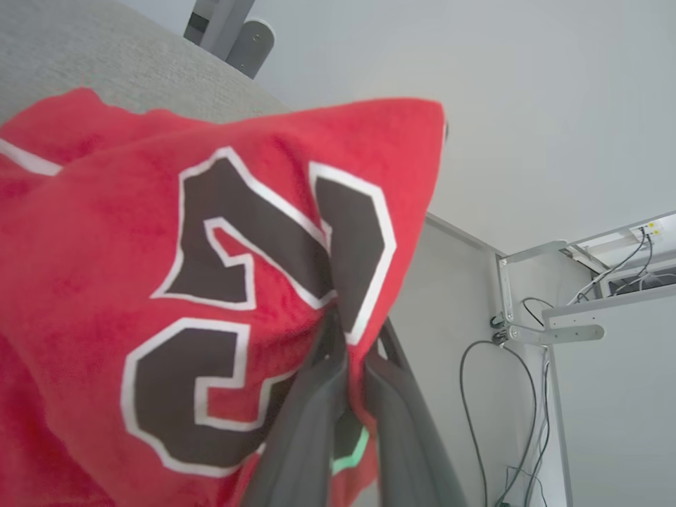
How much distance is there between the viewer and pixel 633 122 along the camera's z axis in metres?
0.545

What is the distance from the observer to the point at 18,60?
7.05 inches

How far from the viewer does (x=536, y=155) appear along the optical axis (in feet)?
2.088

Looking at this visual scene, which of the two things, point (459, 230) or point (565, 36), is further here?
point (459, 230)

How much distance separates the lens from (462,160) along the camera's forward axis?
669mm

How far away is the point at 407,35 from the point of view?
1.482ft

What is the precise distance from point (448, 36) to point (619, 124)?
351mm

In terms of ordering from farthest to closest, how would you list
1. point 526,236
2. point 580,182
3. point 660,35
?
point 526,236
point 580,182
point 660,35

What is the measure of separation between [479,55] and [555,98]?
0.516 ft

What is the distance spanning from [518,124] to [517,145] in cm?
5.1

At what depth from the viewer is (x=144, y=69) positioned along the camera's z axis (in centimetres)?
23.0

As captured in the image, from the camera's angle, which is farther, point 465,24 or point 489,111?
point 489,111

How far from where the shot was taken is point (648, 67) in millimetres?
462

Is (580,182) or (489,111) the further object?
(580,182)

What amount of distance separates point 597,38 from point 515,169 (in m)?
0.268

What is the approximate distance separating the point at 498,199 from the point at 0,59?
0.803 meters

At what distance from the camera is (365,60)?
1.602 ft

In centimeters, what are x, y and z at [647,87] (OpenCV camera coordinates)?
(46.8, -25.1, 48.9)

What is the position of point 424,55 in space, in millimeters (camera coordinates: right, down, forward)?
(121, -278, 478)

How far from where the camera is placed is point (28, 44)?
185 mm

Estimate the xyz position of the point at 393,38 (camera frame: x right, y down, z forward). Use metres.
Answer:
(0.073, -0.287, 0.455)

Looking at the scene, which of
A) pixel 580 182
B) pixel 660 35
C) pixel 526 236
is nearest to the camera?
pixel 660 35

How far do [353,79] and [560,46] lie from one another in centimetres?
28.8
